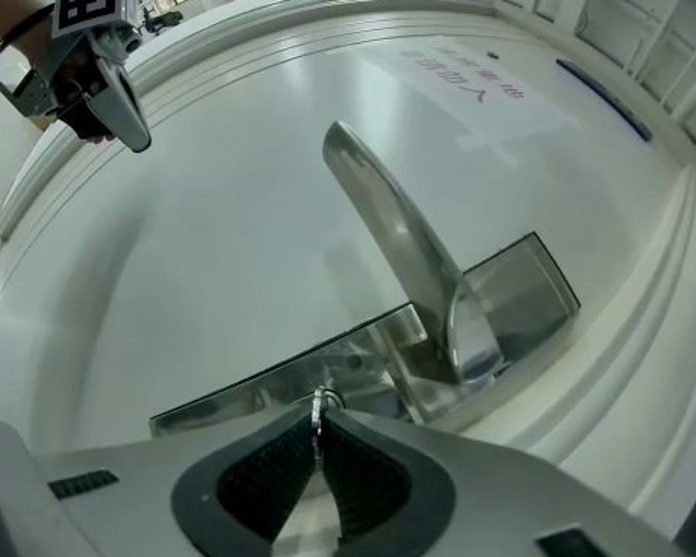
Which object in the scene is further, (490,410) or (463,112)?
(463,112)

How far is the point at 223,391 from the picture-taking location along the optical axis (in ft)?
0.429

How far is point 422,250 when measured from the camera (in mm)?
84

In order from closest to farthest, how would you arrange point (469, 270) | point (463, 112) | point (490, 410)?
point (490, 410) → point (469, 270) → point (463, 112)

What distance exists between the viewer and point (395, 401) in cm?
12.0

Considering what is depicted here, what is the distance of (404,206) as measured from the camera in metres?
0.090

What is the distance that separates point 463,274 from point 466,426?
0.098 metres

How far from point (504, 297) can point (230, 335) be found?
19.3 centimetres

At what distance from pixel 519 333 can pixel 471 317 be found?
9.3 centimetres

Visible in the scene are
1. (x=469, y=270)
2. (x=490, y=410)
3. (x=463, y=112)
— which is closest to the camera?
(x=490, y=410)

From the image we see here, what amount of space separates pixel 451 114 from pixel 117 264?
1.327 ft

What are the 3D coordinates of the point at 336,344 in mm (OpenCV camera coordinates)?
(-7, 41, 137)

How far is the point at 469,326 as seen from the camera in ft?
0.248

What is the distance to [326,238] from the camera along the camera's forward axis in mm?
170

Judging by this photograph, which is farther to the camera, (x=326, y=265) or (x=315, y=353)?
(x=326, y=265)

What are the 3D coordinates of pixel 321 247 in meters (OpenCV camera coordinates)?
(-0.019, -0.023, 0.168)

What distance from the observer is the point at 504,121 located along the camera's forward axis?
0.219 meters

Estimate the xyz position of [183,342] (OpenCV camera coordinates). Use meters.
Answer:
(-0.126, 0.048, 0.146)

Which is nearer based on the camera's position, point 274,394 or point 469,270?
point 274,394

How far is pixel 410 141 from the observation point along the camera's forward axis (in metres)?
0.205

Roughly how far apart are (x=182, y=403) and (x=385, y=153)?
0.269 m

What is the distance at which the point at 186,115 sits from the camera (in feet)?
0.877

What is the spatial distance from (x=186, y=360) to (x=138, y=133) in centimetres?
23.8
